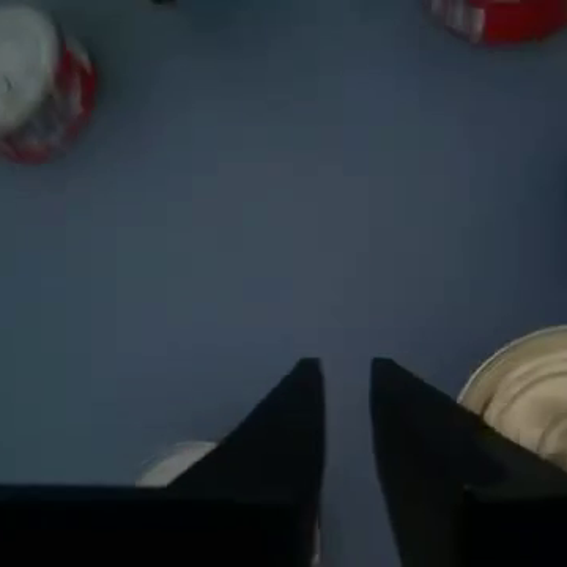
> How far must the jaws travel forward to reach the level of the red-sided tin at (18, 81)?
19.9 centimeters in the pointing direction.
> Whether the red-sided tin at (18, 81) is to the gripper's right.
no
> Wrist camera view: which way, up or down, to aim the gripper at the red-sided tin at (18, 81)?
Up, in the image.
